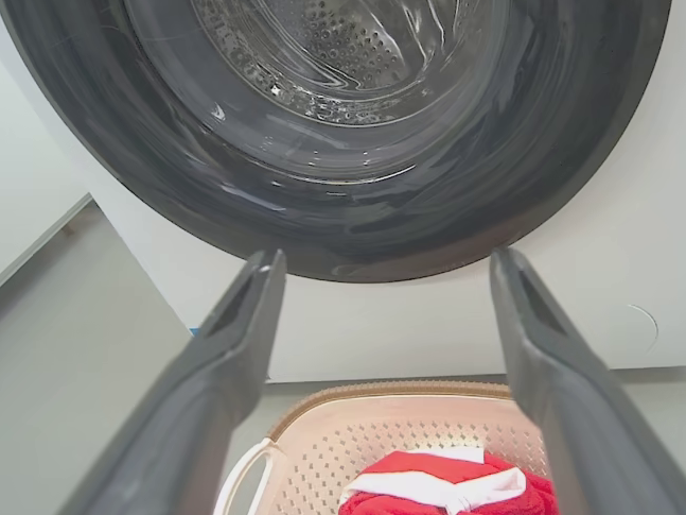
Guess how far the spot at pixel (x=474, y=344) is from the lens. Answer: Depth: 591 mm.
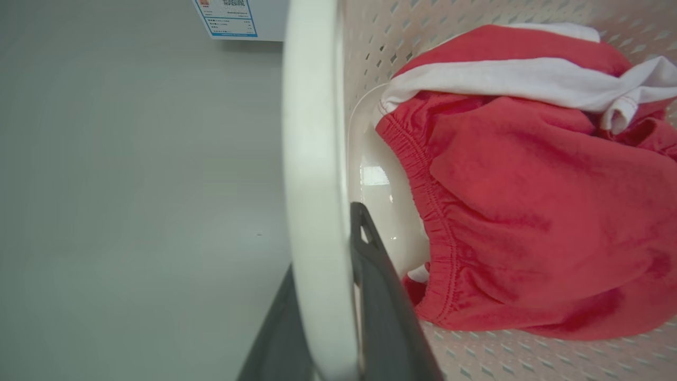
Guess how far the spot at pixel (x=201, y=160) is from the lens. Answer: Depth: 233 mm.
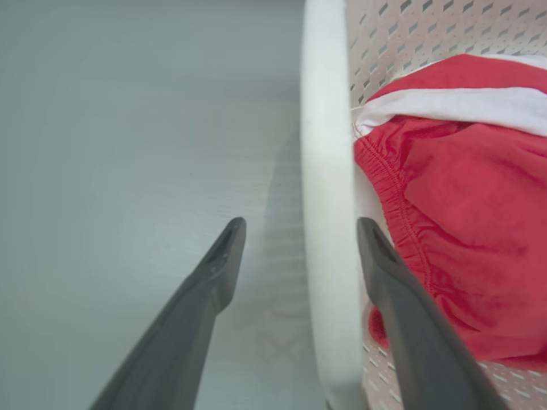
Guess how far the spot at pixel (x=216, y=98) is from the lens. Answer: Depth: 263 mm.
